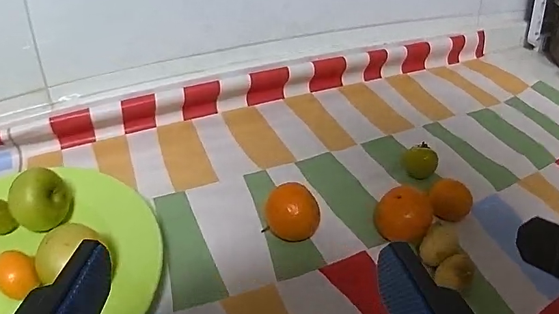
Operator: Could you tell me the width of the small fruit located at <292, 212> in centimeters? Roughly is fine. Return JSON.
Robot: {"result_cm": 4}
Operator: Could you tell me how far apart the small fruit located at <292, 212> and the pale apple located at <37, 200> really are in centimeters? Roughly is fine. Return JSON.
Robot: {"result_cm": 18}
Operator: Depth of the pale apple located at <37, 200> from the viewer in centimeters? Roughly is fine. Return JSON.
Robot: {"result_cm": 28}
